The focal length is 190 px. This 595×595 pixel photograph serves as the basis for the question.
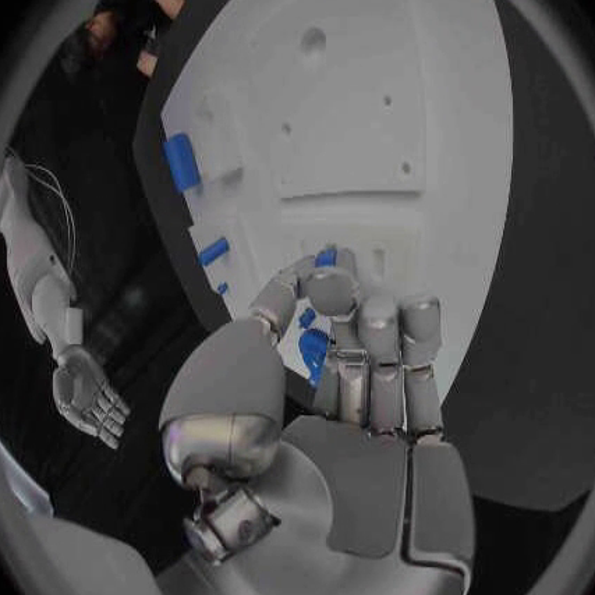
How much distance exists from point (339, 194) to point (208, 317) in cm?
52.2

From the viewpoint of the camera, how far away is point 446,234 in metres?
0.09

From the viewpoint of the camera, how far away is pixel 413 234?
98mm

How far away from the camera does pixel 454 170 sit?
71 millimetres

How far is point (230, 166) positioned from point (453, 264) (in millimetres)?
193

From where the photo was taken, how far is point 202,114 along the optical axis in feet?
0.46

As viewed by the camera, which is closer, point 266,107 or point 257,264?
point 266,107

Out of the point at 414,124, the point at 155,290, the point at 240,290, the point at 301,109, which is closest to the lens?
the point at 414,124

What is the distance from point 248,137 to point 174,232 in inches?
14.10

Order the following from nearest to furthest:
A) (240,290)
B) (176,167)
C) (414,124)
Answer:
1. (414,124)
2. (176,167)
3. (240,290)

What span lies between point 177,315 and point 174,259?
866 millimetres

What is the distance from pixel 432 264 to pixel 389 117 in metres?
0.08

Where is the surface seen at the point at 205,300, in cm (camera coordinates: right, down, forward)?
(-24.7, 0.4, 47.0)

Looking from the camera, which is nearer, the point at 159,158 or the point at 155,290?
the point at 159,158

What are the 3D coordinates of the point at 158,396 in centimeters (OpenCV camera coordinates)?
(-78.3, 42.8, 82.3)

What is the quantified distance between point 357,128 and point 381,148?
0.65 inches

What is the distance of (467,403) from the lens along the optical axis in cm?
13.0

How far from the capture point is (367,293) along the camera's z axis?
5.44 inches

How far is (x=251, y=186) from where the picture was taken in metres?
0.17

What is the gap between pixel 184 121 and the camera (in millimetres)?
177

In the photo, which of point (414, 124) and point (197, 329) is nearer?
point (414, 124)

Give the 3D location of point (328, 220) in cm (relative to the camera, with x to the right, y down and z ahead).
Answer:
(2.2, -4.5, 13.2)

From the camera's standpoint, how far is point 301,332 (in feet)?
0.78
